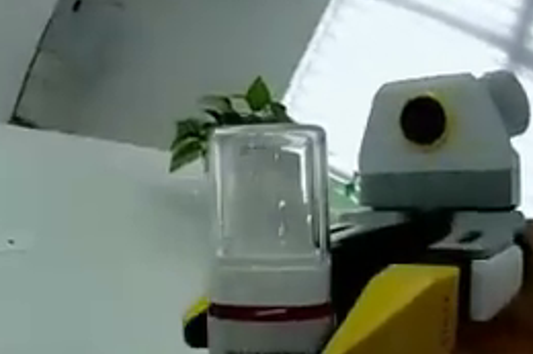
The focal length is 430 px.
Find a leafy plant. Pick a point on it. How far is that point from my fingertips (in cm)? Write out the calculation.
Where the fingertips would meet: at (259, 343), depth ≈ 12.4 cm
Leafy plant: at (255, 107), depth ≈ 114.9 cm
Forward = object depth - fingertip depth = 114.9 - 12.4 = 102.5 cm
Right of the fingertips ≈ -3.0 cm
Down from the fingertips ≈ -23.5 cm
Total distance = √(forward² + right² + down²) = √(102.5² + (-3.0)² + (-23.5)²) = 105.2 cm
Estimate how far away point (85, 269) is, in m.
0.587
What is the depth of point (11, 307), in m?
0.418
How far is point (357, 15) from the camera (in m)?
2.528
